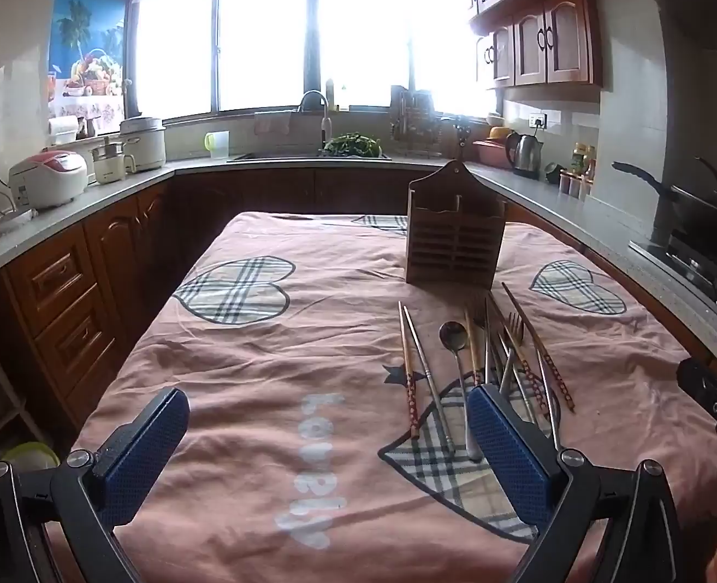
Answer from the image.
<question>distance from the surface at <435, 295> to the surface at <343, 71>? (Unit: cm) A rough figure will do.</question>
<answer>~201 cm</answer>
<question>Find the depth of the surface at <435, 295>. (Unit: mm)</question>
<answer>Close to 477 mm.</answer>
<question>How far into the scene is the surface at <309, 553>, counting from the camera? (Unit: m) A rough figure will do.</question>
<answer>I'd estimate 0.16 m.</answer>
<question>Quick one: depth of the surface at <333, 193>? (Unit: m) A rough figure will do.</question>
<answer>1.52 m or so.</answer>
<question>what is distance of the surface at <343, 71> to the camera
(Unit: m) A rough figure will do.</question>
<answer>Looks like 1.87 m.</answer>
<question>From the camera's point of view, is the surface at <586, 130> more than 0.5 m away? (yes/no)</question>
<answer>yes</answer>
